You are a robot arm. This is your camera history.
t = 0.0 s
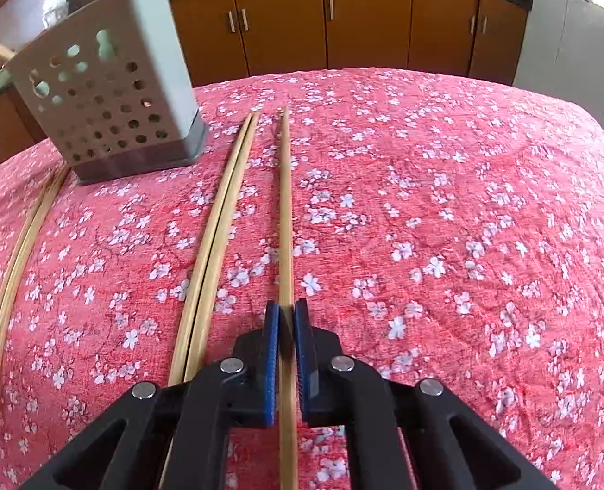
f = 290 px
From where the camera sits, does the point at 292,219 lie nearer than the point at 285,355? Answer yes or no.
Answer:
No.
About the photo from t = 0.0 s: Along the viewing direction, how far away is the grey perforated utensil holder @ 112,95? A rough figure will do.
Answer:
Approximately 14 cm.
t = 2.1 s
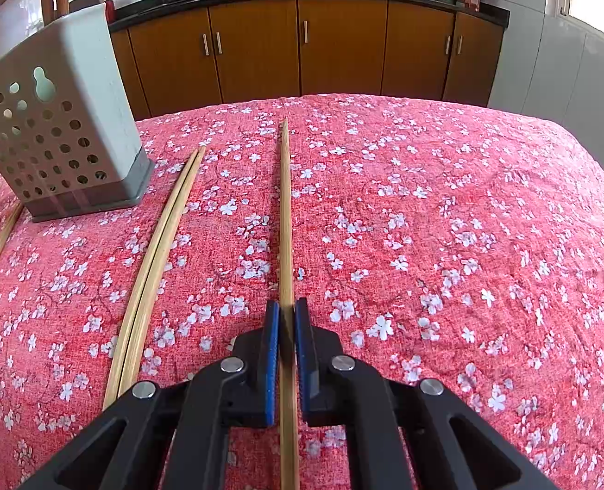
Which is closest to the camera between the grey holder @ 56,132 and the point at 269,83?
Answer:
That's the grey holder @ 56,132.
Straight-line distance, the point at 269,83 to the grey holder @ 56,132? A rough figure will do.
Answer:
About 128 cm.
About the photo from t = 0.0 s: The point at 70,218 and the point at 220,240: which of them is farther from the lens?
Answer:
The farther one is the point at 70,218.
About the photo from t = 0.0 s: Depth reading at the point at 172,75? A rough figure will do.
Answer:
Close to 15 cm.
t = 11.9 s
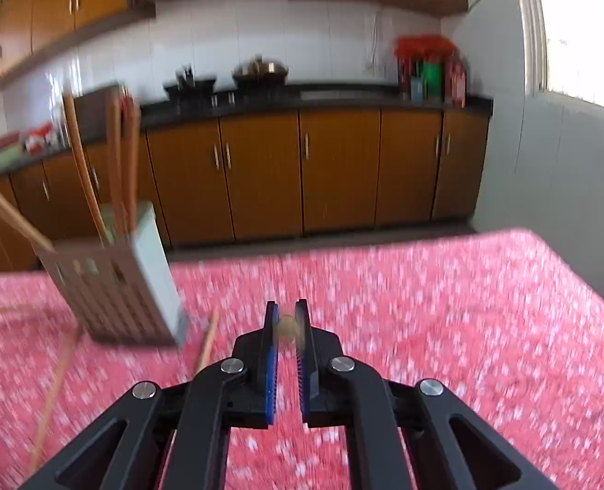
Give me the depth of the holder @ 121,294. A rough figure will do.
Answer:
It's roughly 23 cm from the lens.
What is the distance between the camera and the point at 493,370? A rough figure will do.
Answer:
About 24 cm.
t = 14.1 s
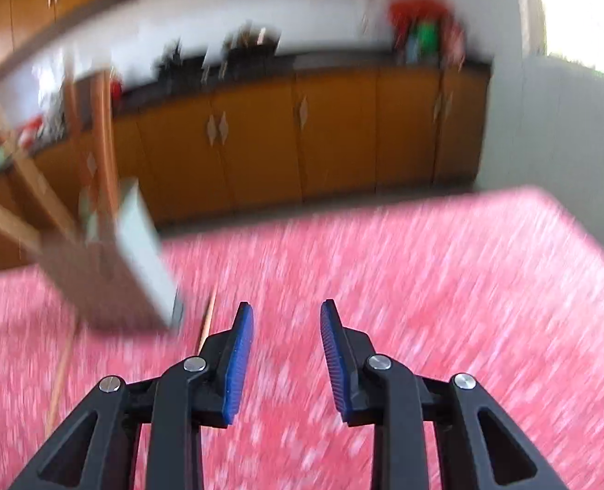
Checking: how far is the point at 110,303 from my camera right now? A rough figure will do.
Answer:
I'd say 24 cm.
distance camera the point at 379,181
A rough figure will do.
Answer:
Maybe 157 cm.
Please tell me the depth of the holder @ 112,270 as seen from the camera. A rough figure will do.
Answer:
Close to 21 cm.
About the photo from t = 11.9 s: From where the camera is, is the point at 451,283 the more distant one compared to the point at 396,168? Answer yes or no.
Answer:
No.
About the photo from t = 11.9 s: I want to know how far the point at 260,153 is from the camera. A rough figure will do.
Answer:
About 135 cm.
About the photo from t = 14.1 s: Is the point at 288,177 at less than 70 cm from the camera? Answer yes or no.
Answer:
No.
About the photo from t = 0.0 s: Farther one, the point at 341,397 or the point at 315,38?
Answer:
The point at 315,38, by depth.
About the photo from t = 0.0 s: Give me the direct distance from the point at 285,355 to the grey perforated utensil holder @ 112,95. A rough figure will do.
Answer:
Just about 19 cm.
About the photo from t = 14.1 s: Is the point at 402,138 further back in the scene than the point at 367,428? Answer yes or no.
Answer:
Yes.
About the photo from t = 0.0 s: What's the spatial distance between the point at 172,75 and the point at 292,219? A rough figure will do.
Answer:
It's about 13 cm.
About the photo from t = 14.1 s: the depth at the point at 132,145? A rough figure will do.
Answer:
About 120 cm from the camera.
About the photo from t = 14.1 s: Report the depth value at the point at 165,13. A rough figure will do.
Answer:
The depth is 121 cm.
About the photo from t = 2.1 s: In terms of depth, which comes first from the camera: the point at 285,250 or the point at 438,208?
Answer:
The point at 285,250, by the look of it.
